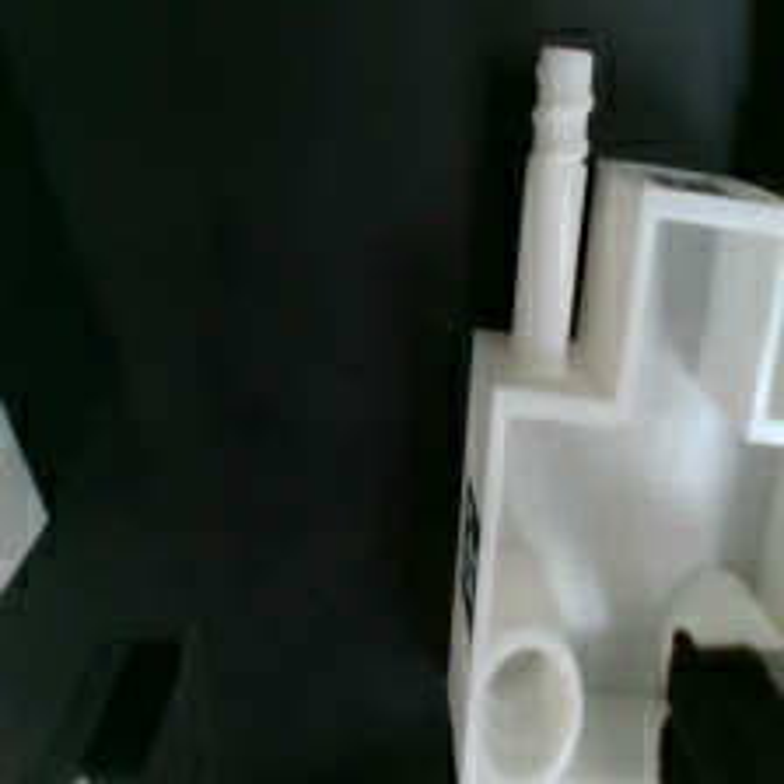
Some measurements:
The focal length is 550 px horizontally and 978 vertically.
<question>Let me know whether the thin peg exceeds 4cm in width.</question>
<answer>no</answer>
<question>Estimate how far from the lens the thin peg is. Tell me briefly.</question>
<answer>13.8cm or so.</answer>
